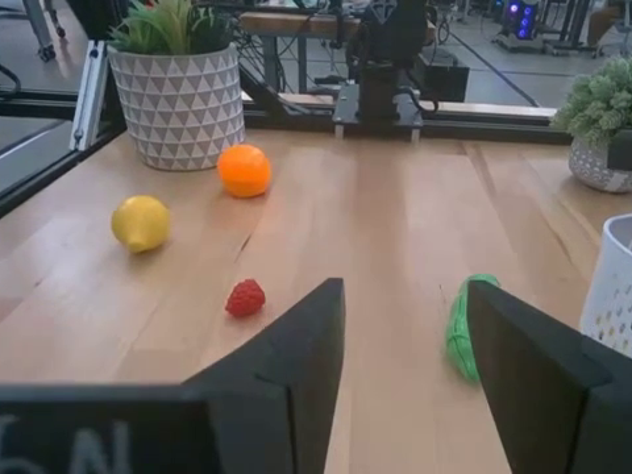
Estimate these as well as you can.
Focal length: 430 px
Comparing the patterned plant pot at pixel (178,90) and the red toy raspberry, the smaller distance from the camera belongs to the red toy raspberry.
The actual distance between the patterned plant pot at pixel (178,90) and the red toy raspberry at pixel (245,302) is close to 27 centimetres.
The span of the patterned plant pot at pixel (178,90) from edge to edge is 12 centimetres.
